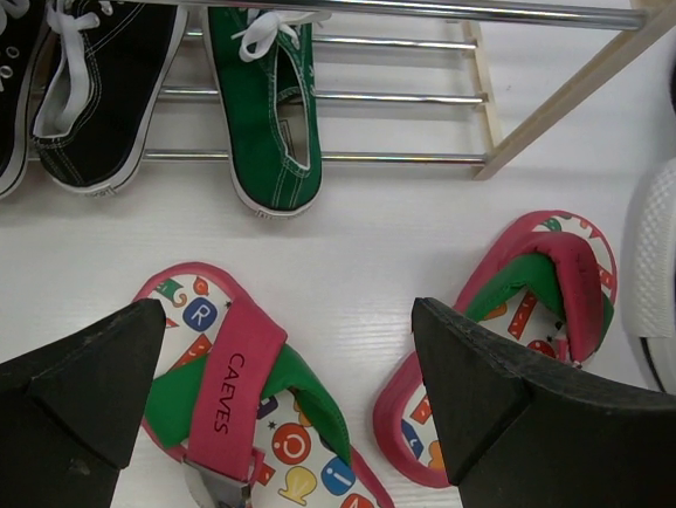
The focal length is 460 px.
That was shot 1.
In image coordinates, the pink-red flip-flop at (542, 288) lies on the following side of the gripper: right.
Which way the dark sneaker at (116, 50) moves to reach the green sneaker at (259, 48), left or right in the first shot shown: right.
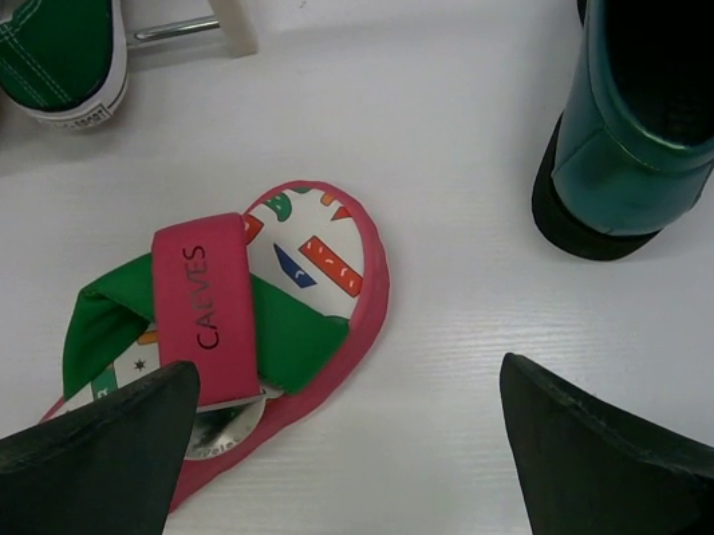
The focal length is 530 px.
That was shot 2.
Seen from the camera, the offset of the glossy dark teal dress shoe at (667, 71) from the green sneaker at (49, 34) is 12.8 inches to the right, 0.5 inches down and 0.6 inches forward.
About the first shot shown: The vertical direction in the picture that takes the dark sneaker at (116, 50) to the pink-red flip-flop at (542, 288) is down.
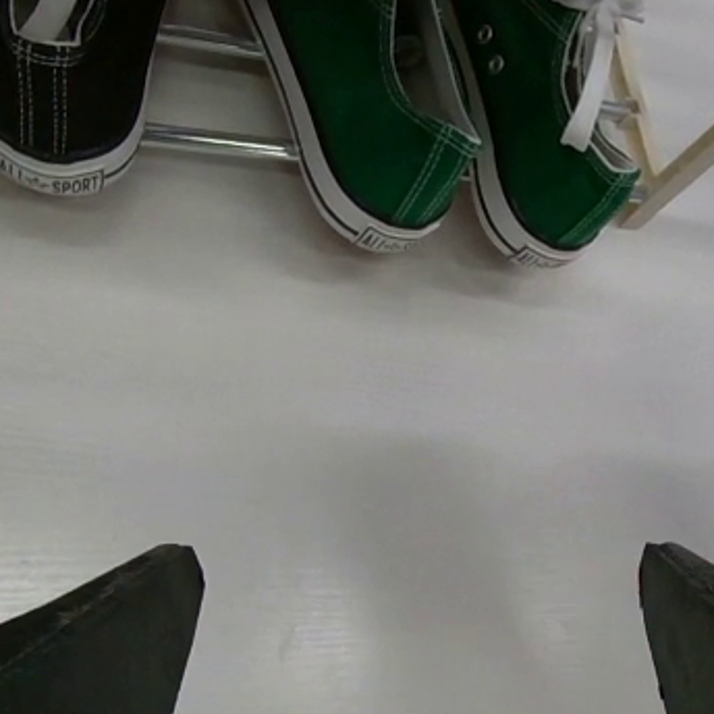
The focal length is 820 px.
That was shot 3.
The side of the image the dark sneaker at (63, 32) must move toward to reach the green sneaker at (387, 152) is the right.
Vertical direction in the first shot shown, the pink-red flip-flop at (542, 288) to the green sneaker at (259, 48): up.
